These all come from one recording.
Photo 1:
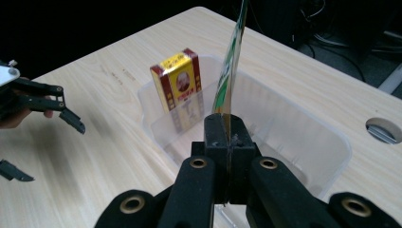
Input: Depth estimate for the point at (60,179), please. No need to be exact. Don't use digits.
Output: Thirty centimetres.
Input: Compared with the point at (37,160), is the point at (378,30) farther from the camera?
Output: Yes.
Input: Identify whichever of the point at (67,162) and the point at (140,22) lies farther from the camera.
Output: The point at (140,22).
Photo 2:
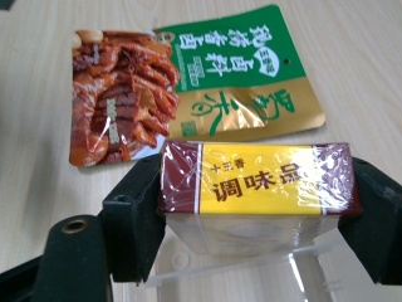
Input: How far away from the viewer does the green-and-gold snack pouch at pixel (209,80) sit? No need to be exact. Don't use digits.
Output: Twenty-seven centimetres.
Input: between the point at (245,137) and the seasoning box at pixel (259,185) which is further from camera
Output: The point at (245,137).
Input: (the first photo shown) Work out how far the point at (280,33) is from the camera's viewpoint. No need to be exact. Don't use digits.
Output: One hundred thirty-six centimetres.
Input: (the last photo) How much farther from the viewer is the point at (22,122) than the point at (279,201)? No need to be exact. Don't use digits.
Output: Eighteen centimetres.
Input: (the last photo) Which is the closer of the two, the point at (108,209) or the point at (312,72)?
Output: The point at (108,209).
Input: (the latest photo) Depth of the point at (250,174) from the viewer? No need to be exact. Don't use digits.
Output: Eight centimetres.
